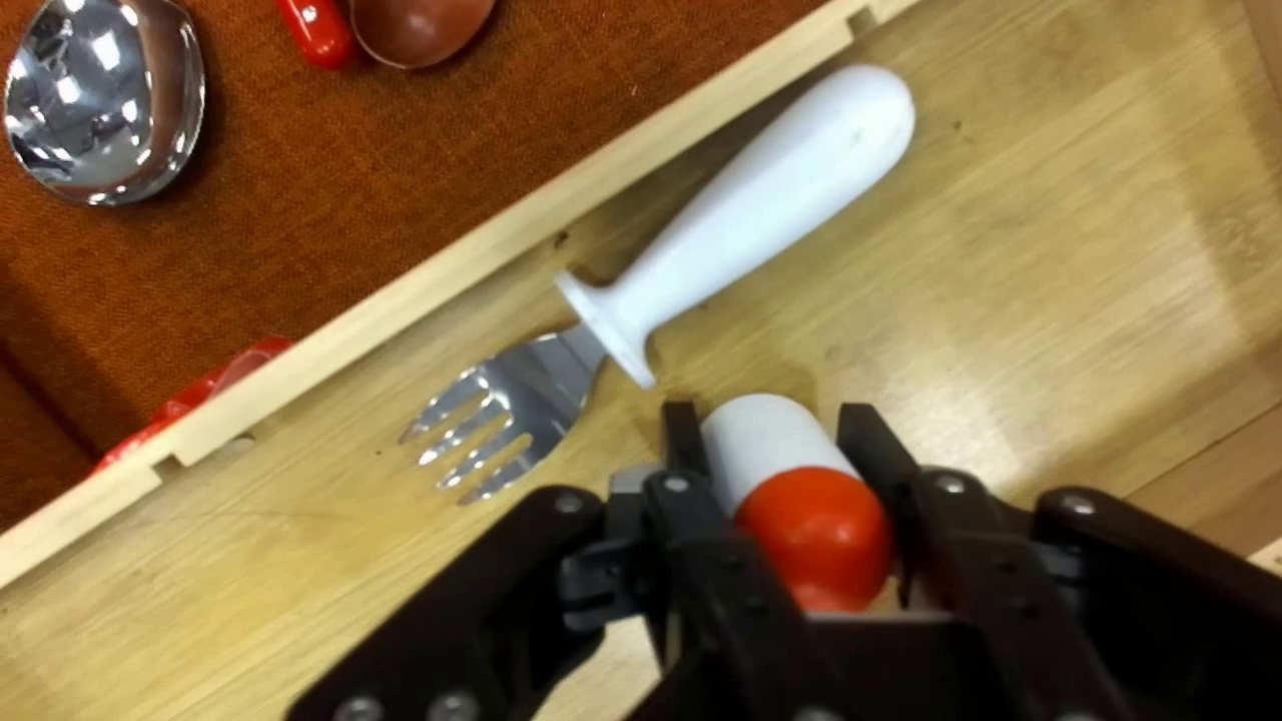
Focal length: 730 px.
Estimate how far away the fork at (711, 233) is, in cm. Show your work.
Physical size ~ 13.8 cm
Edges: (439, 480), (889, 72)
Size in pixels = sqrt((889 - 439)**2 + (480 - 72)**2) = 607 px
Depth = focal length * physical size / size in pixels = 730 * 13.8 / 607 = 16.6 cm
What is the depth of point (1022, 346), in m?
0.184
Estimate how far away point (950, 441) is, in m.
0.189
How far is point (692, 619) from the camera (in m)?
0.090
